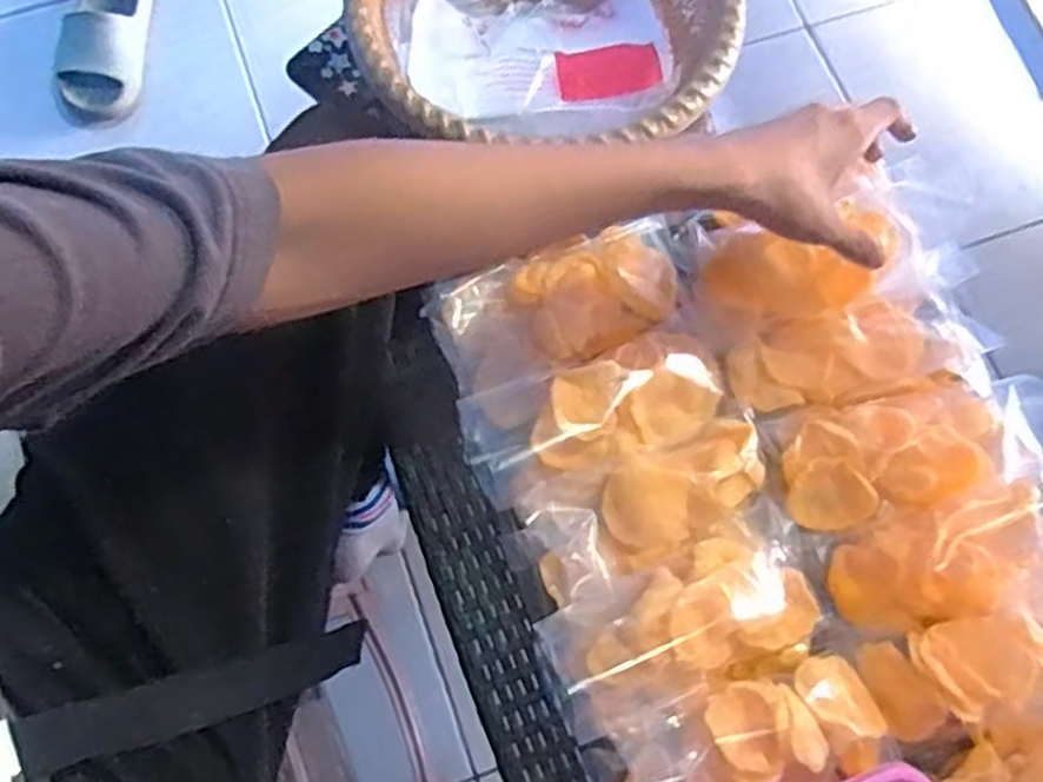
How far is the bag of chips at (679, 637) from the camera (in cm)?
56.6
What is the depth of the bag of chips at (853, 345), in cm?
62.5
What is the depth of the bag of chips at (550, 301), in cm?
64.3
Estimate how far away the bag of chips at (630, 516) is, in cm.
59.8
